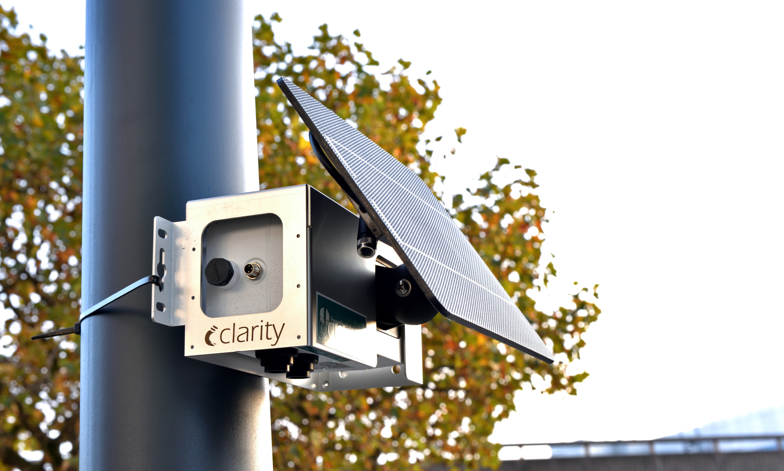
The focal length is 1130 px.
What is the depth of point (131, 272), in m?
0.933
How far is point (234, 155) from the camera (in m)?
1.028
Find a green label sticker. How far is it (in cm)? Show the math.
Location: (341, 328)
Edges: (316, 293), (365, 355)
Size in the image = √((365 - 316)² + (355 - 293)²) = 79 px
Real size ≈ 6.3 cm
Distance = focal length · real size / size in the image = 1130 · 6.3 / 79 = 90.1 cm
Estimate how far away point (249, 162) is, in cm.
105.4
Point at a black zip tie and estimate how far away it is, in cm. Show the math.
Location: (99, 306)
Edges: (32, 339), (156, 275)
Size in the image = √((156 - 32)² + (339 - 275)²) = 140 px
Real size ≈ 11.3 cm
Distance = focal length · real size / size in the image = 1130 · 11.3 / 140 = 91.2 cm
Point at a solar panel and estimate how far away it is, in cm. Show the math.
Location: (418, 230)
Edges: (282, 78), (548, 362)
Size in the image = √((548 - 282)² + (362 - 78)²) = 389 px
Real size ≈ 32.8 cm
Distance = focal length · real size / size in the image = 1130 · 32.8 / 389 = 95.3 cm
